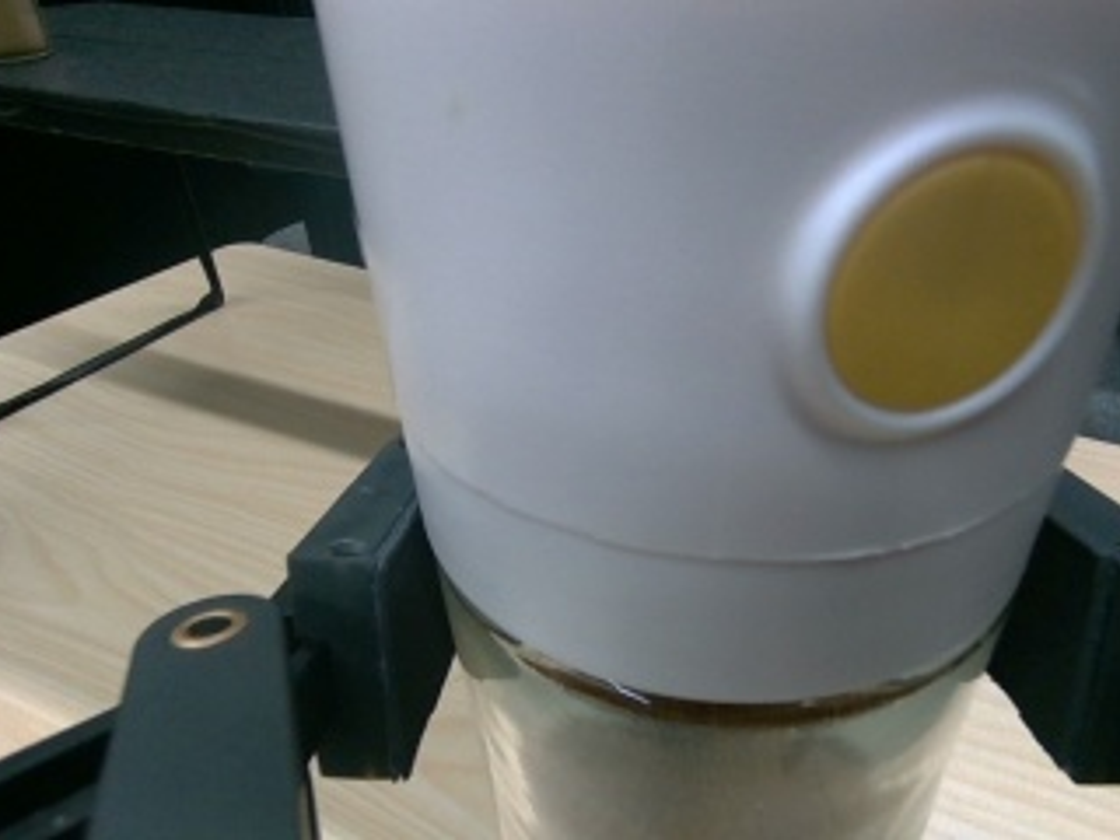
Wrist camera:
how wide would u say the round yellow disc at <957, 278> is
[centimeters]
I'd estimate 1.8 centimeters.
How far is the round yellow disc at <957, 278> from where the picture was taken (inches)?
It's about 1.8 inches away.
